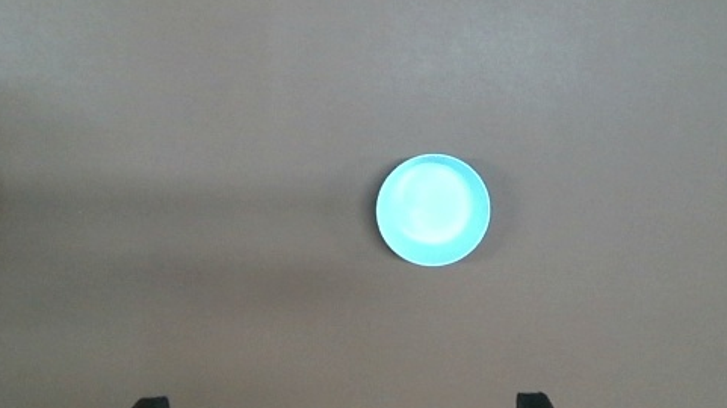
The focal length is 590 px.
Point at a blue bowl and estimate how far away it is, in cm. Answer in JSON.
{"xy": [434, 200], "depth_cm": 64.2}
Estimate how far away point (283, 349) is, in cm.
68.8
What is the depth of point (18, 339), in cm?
69.2
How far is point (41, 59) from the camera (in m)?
0.641
